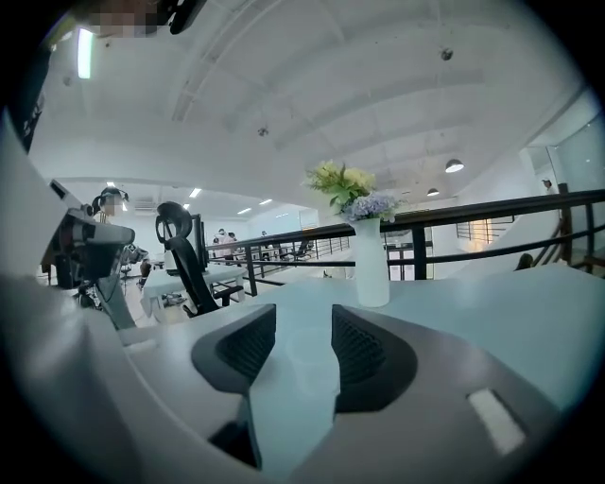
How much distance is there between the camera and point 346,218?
37.2 cm

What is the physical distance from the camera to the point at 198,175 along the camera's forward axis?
87.69 inches

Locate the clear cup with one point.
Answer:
(309, 361)

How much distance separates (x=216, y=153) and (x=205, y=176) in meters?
0.56

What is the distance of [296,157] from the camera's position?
13.804 ft

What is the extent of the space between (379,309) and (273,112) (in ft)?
11.65

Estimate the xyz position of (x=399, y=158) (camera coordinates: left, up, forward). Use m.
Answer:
(-3.062, 2.572, 3.743)

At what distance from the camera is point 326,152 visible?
13.360 ft

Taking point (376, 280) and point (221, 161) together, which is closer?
point (376, 280)

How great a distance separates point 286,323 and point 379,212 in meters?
0.35

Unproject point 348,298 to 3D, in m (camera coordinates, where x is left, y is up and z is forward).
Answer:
(-0.147, -0.197, 0.441)

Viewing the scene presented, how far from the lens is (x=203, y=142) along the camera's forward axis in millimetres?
2173

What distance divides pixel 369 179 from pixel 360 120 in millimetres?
3859

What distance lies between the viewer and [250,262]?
1.38 m

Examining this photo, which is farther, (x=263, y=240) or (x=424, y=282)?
(x=263, y=240)

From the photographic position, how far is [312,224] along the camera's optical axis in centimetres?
574.3

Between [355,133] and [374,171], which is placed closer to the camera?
[355,133]

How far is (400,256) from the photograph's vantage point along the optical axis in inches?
240.34
